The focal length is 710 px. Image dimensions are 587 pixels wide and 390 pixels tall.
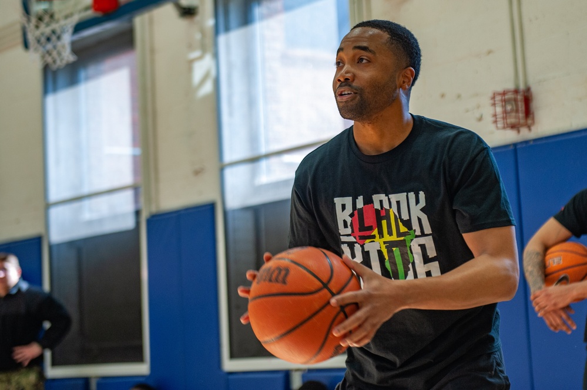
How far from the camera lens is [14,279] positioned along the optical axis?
7273 mm

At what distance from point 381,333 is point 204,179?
15.8ft

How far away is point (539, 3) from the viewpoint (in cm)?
477

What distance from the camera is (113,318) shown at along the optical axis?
25.9 ft

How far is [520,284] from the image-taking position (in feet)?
15.5

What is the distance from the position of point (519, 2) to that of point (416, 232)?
2968 mm

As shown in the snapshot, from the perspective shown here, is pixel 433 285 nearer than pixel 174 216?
Yes

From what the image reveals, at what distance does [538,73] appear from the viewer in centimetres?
475

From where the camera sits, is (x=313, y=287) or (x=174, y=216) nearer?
(x=313, y=287)

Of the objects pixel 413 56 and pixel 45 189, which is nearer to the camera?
pixel 413 56

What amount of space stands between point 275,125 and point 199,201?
1.18 m

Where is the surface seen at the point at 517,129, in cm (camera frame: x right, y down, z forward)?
(152, -44, 483)

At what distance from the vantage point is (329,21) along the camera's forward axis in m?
6.25

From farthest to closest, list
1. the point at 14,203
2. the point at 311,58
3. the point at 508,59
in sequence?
the point at 14,203 → the point at 311,58 → the point at 508,59

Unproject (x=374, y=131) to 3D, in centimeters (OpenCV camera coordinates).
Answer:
(31, -24, 269)

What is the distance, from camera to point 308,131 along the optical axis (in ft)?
21.0

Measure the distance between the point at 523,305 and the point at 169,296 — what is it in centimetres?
379

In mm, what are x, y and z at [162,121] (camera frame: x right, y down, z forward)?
(-1400, -791, 7609)

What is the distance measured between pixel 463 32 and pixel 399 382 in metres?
3.37

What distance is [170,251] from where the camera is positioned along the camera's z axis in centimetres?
727

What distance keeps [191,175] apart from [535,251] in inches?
159

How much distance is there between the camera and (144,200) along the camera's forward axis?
7582 mm

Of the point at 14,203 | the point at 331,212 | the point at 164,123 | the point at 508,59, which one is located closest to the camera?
the point at 331,212
